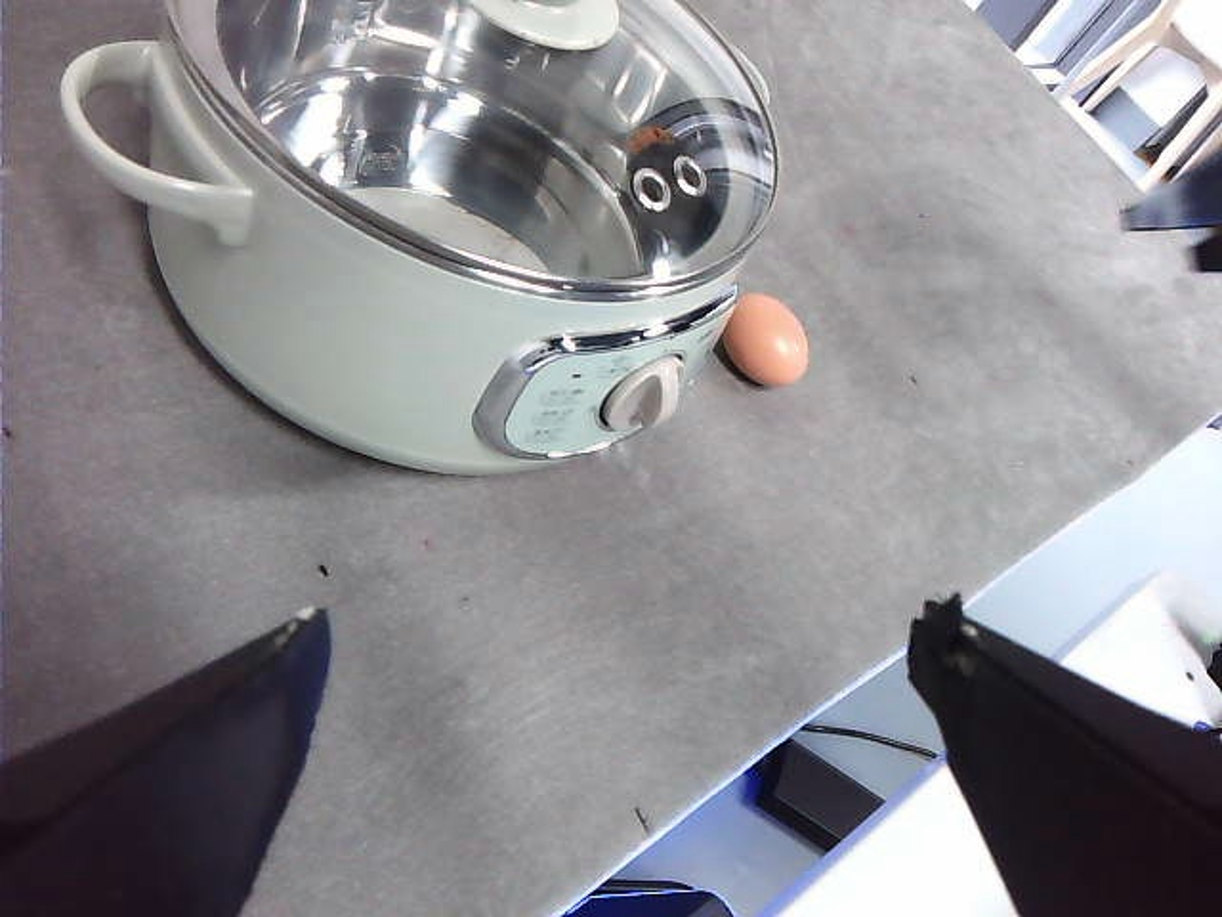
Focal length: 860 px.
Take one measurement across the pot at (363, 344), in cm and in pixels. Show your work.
True span ~ 23.6 cm
Edges: (151, 237), (758, 237)
Span in pixels = 758 - 151 = 607 px
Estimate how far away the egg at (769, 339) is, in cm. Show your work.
True span ~ 4.8 cm
Edges: (750, 379), (787, 305)
Span in pixels = sqrt((787 - 750)**2 + (379 - 305)**2) = 83 px
Depth = focal length * true span / span in pixels = 860 * 4.8 / 83 = 49.7 cm
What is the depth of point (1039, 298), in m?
0.689
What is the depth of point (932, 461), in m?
0.532
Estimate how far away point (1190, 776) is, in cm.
8.2
